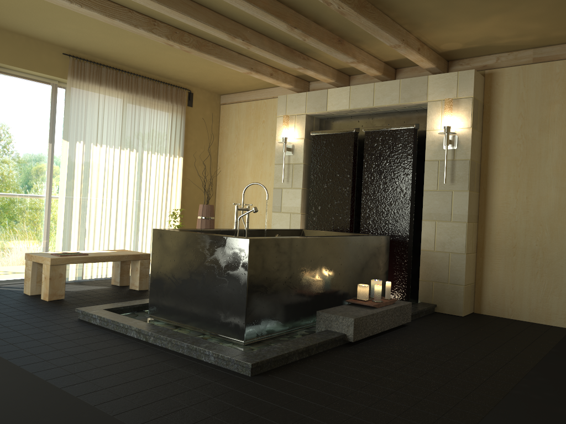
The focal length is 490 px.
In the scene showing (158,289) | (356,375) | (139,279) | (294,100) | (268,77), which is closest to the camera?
(356,375)

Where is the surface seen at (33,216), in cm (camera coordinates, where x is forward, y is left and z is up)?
(550, 280, -13)

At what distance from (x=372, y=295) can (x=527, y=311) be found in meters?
1.68

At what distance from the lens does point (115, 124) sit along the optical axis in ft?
19.8

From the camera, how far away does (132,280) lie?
17.6 feet

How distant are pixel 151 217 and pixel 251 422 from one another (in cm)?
465

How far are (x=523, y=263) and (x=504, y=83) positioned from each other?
1.80 meters

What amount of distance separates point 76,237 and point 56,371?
10.6ft

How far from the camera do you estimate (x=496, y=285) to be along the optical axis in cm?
491

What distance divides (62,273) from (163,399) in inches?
107

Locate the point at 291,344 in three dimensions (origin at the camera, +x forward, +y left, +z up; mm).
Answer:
(3206, -56, -915)

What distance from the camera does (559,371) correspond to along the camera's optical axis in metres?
3.18

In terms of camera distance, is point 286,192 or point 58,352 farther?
point 286,192

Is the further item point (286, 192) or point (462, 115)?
point (286, 192)

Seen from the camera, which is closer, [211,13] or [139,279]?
[211,13]

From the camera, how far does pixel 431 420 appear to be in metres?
2.30

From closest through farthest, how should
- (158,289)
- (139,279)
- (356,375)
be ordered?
(356,375) → (158,289) → (139,279)

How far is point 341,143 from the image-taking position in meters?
5.73

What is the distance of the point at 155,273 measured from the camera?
396cm

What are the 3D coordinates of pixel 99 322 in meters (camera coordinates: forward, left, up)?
(3.75, 1.40, -0.90)

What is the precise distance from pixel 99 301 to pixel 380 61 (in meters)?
3.82

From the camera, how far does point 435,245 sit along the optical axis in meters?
4.97

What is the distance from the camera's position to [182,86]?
6.88 meters
